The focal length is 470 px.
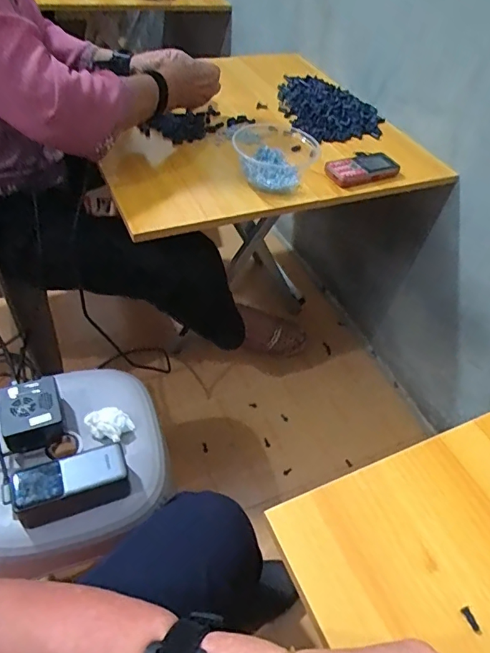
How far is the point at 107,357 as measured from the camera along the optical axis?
3.488 ft

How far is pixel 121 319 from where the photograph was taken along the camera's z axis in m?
1.045

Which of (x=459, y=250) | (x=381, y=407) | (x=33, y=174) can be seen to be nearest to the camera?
(x=33, y=174)

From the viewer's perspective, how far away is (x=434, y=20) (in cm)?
79.4

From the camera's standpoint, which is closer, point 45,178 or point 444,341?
point 45,178

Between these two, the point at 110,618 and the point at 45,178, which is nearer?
the point at 110,618

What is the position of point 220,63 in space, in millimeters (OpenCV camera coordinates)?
(-56, -603, 1086)

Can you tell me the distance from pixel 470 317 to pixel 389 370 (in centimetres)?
30.2

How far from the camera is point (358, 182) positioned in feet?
2.510

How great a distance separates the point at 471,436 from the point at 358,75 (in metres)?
0.848

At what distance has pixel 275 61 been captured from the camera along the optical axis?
103.6 centimetres

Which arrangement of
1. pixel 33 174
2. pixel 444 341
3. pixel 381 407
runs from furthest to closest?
pixel 381 407 > pixel 444 341 > pixel 33 174

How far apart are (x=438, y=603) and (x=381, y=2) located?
100.4 centimetres

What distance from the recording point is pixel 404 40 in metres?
0.880

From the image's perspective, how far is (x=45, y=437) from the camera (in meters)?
0.600

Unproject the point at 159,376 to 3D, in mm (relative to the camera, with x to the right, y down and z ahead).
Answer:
(-186, 110, 1033)

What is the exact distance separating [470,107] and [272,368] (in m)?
0.621

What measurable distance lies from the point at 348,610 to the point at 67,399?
459 millimetres

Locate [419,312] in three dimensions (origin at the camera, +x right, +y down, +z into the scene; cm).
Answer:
(37.5, -3.0, 102.0)

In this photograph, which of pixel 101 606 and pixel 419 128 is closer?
pixel 101 606

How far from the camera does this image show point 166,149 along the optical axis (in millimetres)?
871

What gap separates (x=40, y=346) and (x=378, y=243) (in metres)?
0.795

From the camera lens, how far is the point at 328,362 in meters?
1.100
